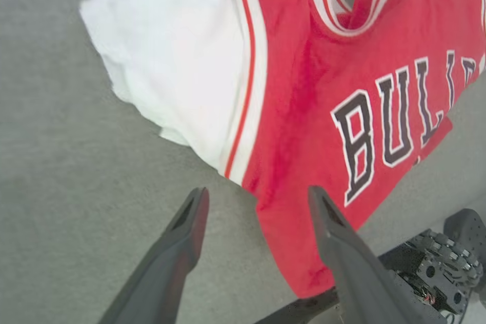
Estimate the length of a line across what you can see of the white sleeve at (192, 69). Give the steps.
Real size: about 9.1 cm
Opposite edges: (113, 86), (244, 59)
Size in the image = sqrt((244 - 113)^2 + (86 - 59)^2) = 134 px
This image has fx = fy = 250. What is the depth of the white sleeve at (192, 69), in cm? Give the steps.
Distance from the camera = focal length * real size / size in the image = 250 * 9.1 / 134 = 17.0 cm
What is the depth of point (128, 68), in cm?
16.2
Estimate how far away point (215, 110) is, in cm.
17.9
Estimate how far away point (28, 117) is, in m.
0.15
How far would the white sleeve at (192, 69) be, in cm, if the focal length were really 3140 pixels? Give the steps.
Distance from the camera = focal length * real size / size in the image = 3140 * 9.1 / 134 = 213.2 cm
